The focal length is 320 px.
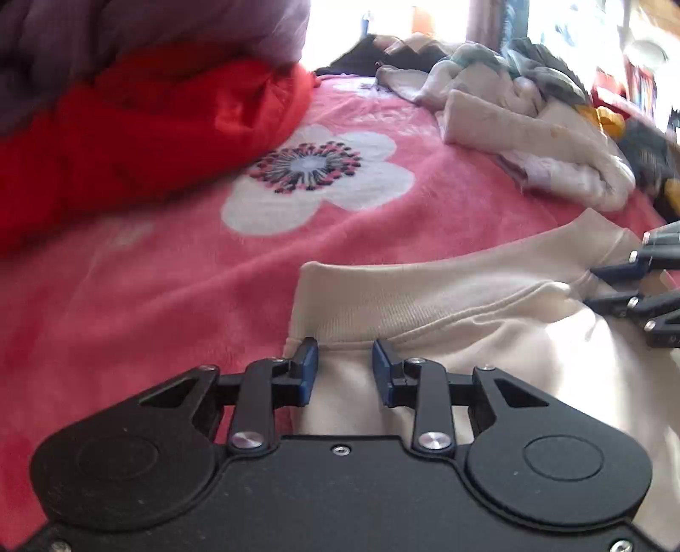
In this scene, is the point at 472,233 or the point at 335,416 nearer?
the point at 335,416

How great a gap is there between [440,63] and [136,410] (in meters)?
0.64

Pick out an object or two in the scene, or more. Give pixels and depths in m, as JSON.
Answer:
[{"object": "red quilt", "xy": [128, 140], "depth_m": 0.208}, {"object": "cream sweatshirt", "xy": [489, 323], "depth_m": 0.146}, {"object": "pink flowered blanket", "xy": [149, 297], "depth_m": 0.164}]

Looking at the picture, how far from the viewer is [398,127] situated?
40.5cm

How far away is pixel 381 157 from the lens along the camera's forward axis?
328 mm

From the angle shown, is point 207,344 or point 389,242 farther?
point 389,242

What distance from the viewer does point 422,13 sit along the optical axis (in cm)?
228.7

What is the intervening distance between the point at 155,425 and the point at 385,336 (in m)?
0.11

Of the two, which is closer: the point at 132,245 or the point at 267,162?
the point at 132,245

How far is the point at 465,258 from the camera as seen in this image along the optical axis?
0.586 ft

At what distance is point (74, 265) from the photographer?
0.592ft

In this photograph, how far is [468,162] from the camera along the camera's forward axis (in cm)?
31.4

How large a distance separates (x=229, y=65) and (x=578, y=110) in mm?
519

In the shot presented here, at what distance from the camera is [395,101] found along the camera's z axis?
1.670 ft

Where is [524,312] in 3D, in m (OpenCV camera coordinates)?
(0.101, 0.021, 0.154)

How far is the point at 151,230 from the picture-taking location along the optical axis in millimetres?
217

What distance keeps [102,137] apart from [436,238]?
29.6 centimetres

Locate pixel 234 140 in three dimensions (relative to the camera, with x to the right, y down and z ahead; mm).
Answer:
(-99, -124, 263)
